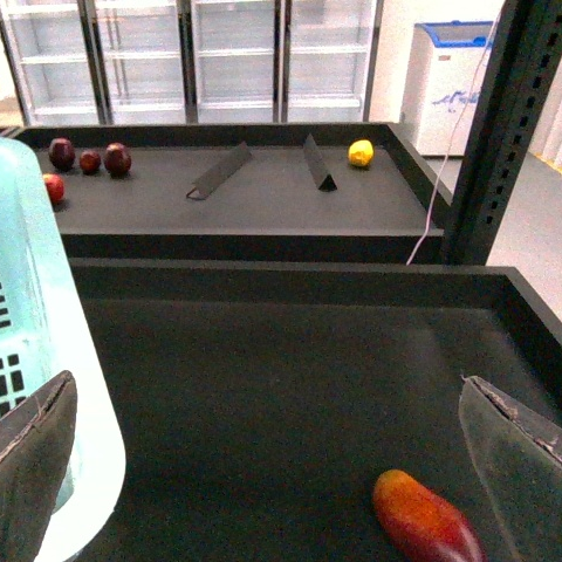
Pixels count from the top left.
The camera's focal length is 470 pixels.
gripper move toward the red-orange fruit at x=427, y=515: 0.18 m right, 0.33 m down, 0.19 m forward.
